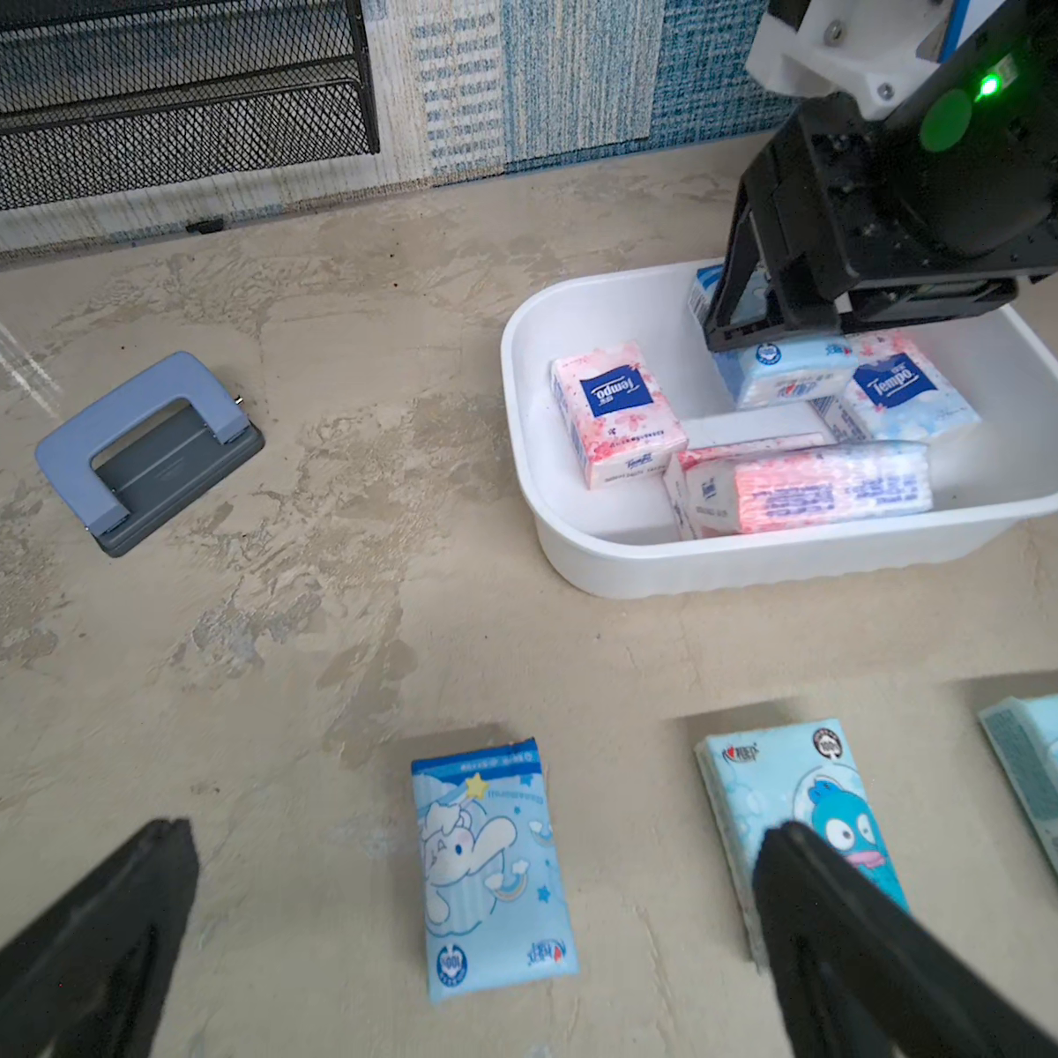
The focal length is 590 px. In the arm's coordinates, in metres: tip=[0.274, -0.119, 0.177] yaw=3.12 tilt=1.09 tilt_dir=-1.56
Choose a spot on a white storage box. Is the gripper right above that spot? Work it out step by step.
White storage box: at (1015, 468)
Spot straight below the gripper: (506, 909)
Gap right in the picture ≈ 0.243 m
Gap up in the picture ≈ 0.159 m
Picture right, in the arm's axes = (cos(yaw), sin(yaw)) = (cos(3.12), sin(3.12)) = (-1.000, 0.022)
Picture up, in the arm's axes = (-sin(yaw), cos(yaw)) = (-0.022, -1.000)
Move = gap right × picture right + gap up × picture up = 0.243 × (-1.000, 0.022) + 0.159 × (-0.022, -1.000) = (-0.246, -0.154) m
Target = tip + move = (0.274, -0.119) + (-0.246, -0.154) = (0.028, -0.273) m
Length of the move = √((-0.246)² + (-0.154)²) = 0.290 m
Lined up (within 0.02 m)? 0.290 ≥ 0.02, so no
